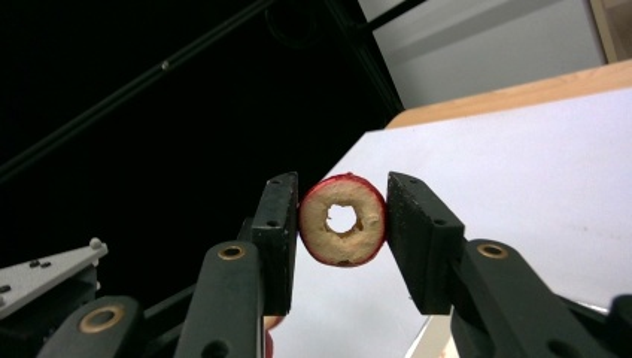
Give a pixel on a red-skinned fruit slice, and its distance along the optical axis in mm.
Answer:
[343, 220], 411 mm

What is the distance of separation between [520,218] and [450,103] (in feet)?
1.023

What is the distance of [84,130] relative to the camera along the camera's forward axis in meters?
0.981

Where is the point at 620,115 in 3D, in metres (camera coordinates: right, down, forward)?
(0.260, -0.054, 0.275)

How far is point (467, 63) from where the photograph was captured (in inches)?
56.43

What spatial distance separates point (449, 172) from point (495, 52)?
1.260 meters

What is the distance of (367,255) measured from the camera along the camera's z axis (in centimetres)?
8.3

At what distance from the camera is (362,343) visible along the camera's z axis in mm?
249

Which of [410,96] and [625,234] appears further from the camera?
[410,96]

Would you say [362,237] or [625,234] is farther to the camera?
[625,234]

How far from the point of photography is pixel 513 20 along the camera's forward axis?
1241 millimetres

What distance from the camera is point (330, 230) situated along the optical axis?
0.284 feet

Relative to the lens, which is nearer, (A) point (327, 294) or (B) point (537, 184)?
(B) point (537, 184)

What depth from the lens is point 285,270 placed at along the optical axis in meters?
0.072

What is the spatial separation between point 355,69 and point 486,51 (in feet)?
1.850

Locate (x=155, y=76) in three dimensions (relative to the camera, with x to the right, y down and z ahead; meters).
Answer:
(-0.523, -0.334, 1.057)

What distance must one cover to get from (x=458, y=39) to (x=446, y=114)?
1.126 m

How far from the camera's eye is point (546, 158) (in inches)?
11.29
